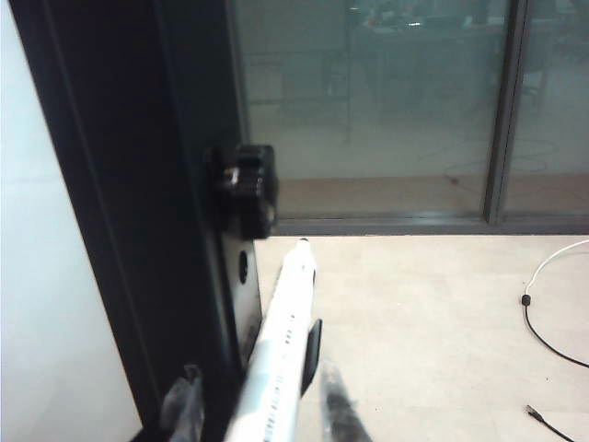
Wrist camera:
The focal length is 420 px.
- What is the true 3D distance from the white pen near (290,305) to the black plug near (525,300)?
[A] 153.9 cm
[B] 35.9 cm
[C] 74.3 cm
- [A]
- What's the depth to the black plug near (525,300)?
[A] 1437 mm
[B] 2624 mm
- [A]
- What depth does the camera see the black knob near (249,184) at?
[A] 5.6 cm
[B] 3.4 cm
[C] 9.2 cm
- [C]
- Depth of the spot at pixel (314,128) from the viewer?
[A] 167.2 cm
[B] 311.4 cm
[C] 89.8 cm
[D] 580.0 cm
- [A]
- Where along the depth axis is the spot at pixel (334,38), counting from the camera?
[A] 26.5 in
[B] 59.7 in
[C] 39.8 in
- [B]
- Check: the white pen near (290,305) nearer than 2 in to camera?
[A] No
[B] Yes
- [A]
